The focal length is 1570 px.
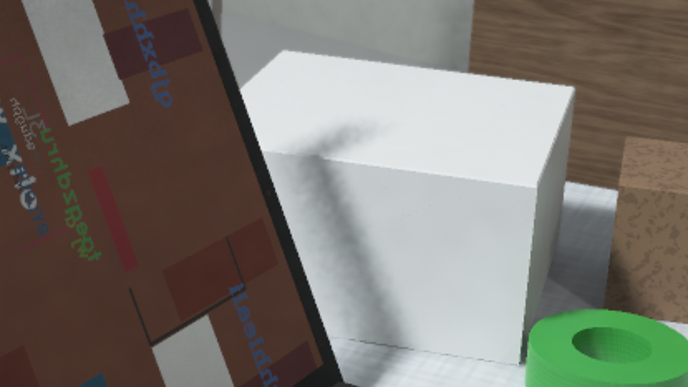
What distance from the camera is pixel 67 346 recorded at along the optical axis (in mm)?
481

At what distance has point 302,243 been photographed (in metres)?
0.64

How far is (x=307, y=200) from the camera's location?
63.2 centimetres

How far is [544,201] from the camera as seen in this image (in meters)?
0.65

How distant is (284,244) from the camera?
580mm

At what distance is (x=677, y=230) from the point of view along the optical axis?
2.187 feet

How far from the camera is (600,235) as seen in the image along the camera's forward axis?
2.539ft

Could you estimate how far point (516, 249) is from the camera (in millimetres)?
617

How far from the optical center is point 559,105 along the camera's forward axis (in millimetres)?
707
